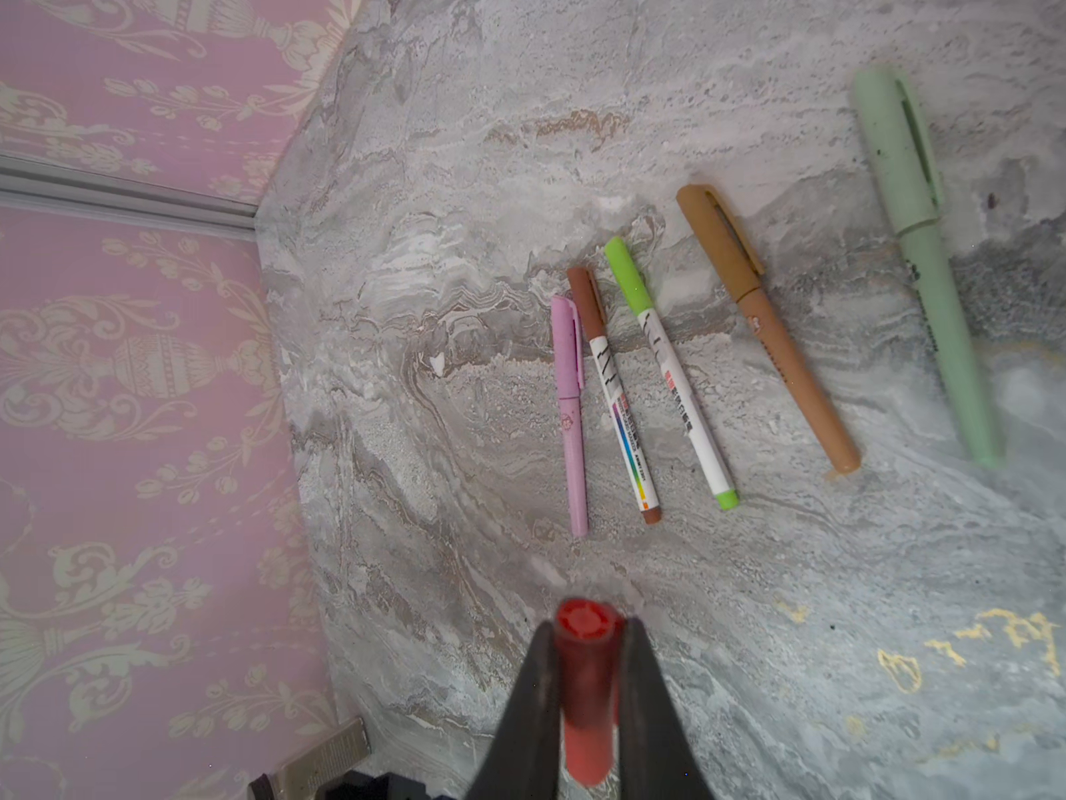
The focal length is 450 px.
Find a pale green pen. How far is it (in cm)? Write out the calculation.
Position in the image: (893, 123)
Endpoints: (877, 66), (984, 465)
Size in the image = √((984 − 877)² + (465 − 66)²) = 413 px
Actual size ≈ 13.7 cm
Distance = focal length × actual size ÷ size in the image = 450 × 13.7 ÷ 413 = 14.9 cm
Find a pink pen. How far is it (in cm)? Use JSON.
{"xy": [569, 365], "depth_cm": 26.9}
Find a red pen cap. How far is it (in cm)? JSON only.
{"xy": [587, 623], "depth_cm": 8.4}
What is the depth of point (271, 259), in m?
0.607
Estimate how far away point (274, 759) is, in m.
0.580
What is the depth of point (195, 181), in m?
0.606
